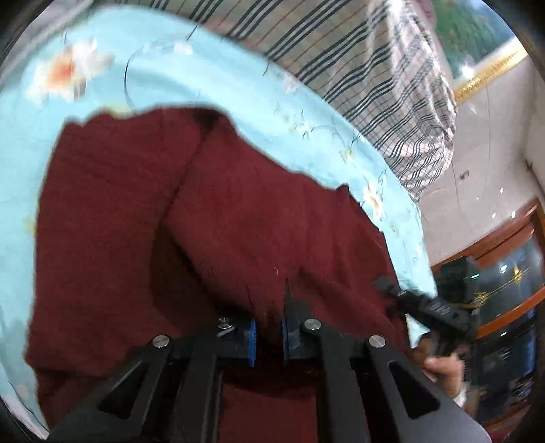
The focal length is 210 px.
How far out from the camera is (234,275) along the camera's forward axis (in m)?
0.121

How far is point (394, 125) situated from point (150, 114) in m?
0.590

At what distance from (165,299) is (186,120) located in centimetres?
15.7

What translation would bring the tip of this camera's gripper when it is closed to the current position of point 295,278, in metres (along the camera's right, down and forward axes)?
(0.024, 0.010, 0.052)

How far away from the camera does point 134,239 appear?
0.358 feet

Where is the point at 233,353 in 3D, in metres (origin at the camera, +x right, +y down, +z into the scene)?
(-0.013, 0.046, 0.066)

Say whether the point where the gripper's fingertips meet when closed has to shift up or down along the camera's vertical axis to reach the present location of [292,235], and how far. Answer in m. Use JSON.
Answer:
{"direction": "up", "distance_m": 0.028}

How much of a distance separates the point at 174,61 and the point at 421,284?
0.739 m

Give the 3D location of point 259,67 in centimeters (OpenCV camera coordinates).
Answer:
(-1.5, -25.9, 26.9)

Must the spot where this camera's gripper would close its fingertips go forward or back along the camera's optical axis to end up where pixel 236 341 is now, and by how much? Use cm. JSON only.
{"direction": "back", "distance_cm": 5.8}

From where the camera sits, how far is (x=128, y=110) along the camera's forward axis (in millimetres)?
138

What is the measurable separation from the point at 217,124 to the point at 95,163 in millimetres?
118

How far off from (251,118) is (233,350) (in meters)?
0.253

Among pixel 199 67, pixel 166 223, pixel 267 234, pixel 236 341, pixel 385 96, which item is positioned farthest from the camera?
pixel 385 96

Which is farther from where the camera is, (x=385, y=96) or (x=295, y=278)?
(x=385, y=96)

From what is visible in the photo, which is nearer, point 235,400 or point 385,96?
point 235,400

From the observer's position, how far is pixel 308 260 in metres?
0.198

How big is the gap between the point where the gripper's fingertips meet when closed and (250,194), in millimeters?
75

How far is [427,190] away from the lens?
79.0 cm

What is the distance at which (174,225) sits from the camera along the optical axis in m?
0.123

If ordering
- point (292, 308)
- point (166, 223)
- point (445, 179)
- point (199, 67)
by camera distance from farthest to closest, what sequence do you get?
point (445, 179), point (199, 67), point (166, 223), point (292, 308)

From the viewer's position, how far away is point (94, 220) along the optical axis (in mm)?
94

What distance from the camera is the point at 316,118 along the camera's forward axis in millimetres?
351

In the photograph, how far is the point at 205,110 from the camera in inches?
7.11

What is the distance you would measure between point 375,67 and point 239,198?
425 mm

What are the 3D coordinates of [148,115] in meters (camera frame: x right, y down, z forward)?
(-0.107, -0.100, 0.145)

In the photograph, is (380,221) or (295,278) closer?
(295,278)
